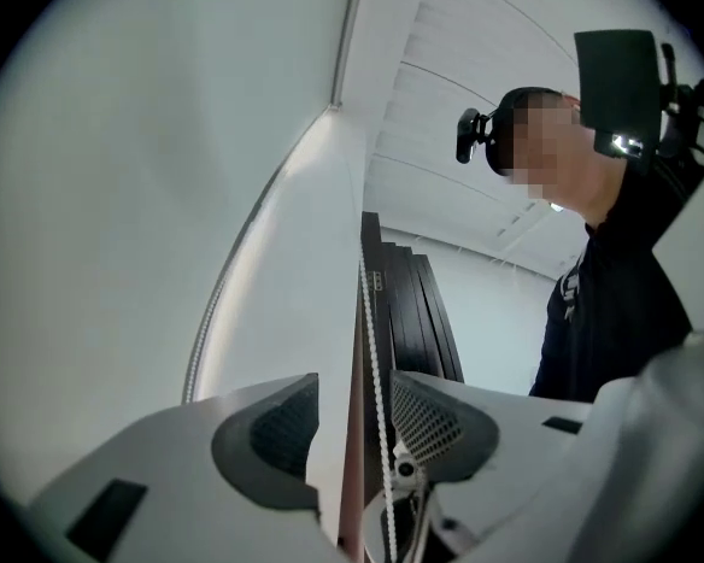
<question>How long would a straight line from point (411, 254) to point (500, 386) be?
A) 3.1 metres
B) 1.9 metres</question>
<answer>B)</answer>
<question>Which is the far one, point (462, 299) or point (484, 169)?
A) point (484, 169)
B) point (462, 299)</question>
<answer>B)</answer>
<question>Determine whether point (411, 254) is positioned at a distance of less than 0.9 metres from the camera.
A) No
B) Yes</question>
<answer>B)</answer>
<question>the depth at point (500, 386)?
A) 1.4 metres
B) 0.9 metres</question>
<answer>A)</answer>
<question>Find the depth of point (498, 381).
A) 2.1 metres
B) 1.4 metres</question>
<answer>B)</answer>
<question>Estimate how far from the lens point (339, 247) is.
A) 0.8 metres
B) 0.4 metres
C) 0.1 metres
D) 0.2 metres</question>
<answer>B)</answer>
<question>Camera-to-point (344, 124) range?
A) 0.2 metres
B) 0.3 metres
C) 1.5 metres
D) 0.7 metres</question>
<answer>D)</answer>
